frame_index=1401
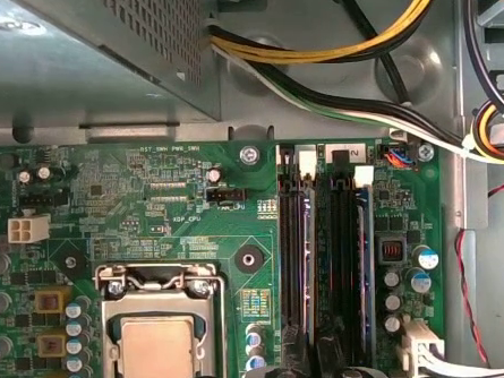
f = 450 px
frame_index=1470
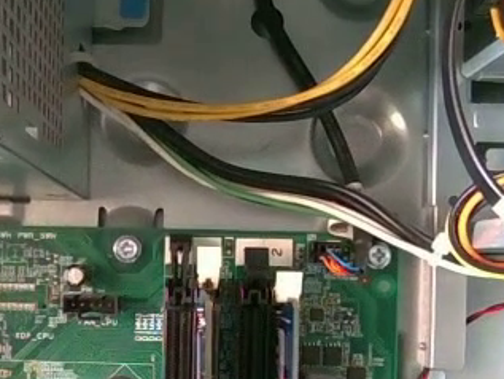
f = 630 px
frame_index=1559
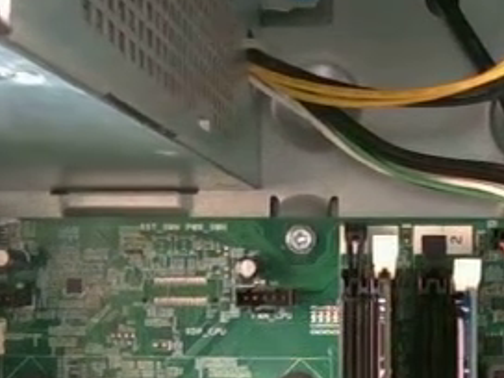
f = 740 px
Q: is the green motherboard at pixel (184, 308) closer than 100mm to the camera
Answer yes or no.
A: no
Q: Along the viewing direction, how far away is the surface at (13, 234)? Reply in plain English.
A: 220mm or so.
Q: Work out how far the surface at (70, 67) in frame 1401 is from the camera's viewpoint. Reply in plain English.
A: 87mm or so.
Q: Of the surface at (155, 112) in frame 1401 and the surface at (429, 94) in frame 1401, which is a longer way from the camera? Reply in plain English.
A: It would be the surface at (429, 94) in frame 1401.
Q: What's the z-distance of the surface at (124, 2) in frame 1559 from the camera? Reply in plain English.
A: Close to 106mm.
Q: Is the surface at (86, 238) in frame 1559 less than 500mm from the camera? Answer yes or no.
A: yes
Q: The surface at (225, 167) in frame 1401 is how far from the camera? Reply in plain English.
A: Estimated at 188mm.
